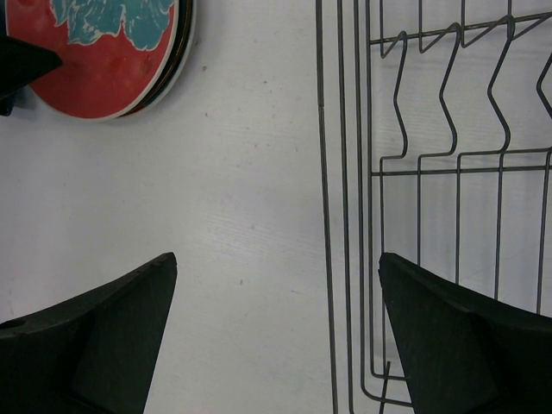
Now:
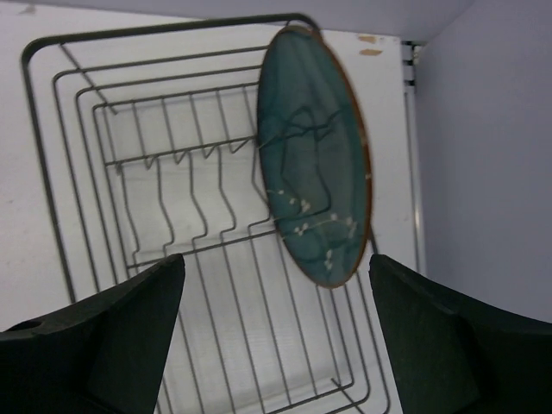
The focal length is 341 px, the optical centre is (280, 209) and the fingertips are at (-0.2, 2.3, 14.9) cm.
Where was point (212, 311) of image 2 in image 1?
[459, 249]
